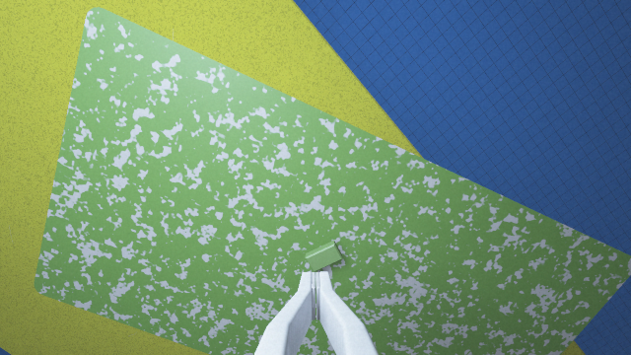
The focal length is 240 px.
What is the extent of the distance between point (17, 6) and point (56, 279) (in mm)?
303

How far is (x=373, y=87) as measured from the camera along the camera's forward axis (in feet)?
3.262

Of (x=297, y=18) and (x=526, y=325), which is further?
(x=526, y=325)

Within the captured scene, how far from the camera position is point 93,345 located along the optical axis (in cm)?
32.1

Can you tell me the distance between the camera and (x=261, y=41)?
0.763 feet

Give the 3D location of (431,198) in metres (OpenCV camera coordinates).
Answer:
(0.131, 0.024, 0.267)

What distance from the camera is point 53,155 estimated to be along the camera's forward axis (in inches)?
10.27

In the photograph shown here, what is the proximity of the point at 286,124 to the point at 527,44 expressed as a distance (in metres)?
1.225

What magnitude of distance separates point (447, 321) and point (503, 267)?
98 millimetres

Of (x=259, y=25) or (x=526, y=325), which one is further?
(x=526, y=325)

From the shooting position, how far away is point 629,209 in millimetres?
1107

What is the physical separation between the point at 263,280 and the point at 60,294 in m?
0.262

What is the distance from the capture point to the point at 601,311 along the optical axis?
1.238m

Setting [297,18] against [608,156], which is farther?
[608,156]

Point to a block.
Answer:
(323, 255)

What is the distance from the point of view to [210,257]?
288mm

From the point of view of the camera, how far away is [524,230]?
0.902 feet

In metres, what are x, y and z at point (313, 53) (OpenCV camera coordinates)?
(-0.002, -0.123, 0.234)
